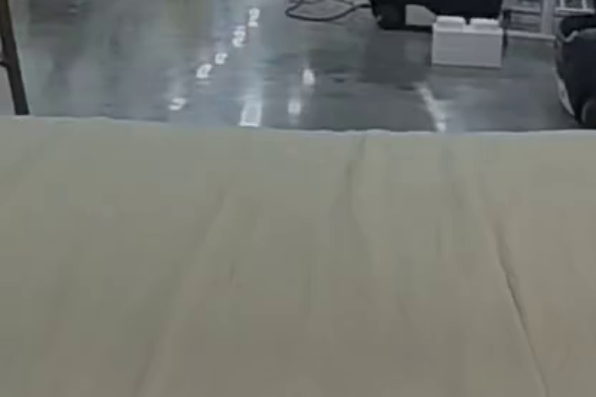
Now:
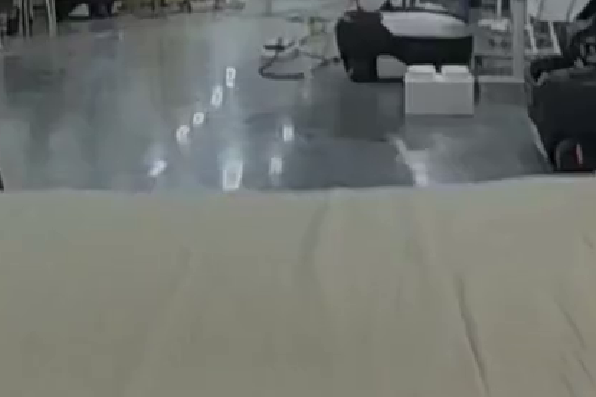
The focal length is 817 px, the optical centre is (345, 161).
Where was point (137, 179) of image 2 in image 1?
[159, 113]
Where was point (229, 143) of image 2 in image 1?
[251, 83]
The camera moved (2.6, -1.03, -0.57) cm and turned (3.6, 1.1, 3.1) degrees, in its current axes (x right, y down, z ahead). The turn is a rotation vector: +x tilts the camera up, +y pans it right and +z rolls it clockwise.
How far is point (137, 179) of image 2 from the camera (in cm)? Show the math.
Same point in image 1: (159, 113)
Lens distortion: small
Corrected for the turn = (159, 113) rotated by (-3.6, -1.1, -3.1) degrees = (142, 175)
Disparity in x = 142 - 137 = 5 px, too small to triangulate
Depth ≈ 292.4 cm
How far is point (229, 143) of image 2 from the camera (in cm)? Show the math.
Same point in image 1: (251, 83)
Lens distortion: small
Corrected for the turn = (251, 83) rotated by (-3.6, -1.1, -3.1) degrees = (233, 140)
Disparity in x = 233 - 229 = 4 px, too small to triangulate
Depth ≈ 335.0 cm
